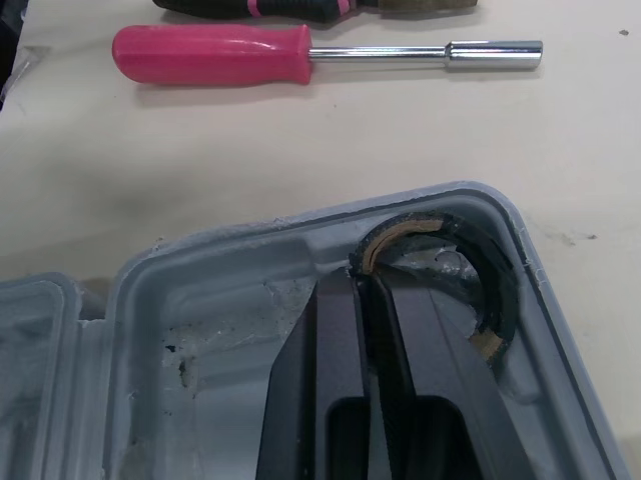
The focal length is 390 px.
The camera is separated from the spot at pixel (454, 329) by 6.8 cm.
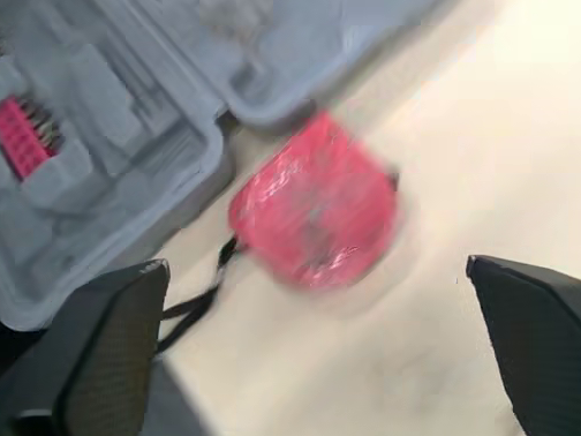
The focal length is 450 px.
The camera is separated from the spot at pixel (417, 381) by 17.6 cm.
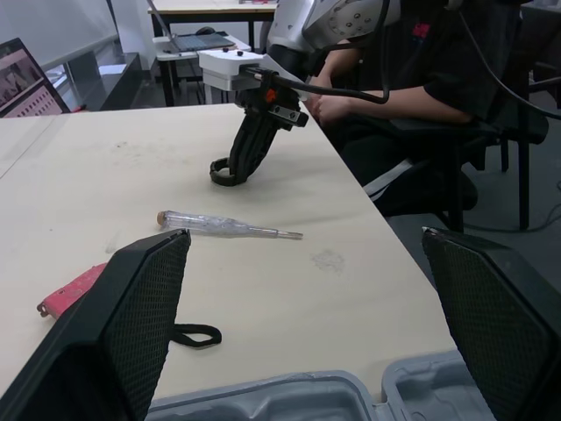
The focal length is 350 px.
The camera is separated from the spot at pixel (348, 253) by 31.0 cm.
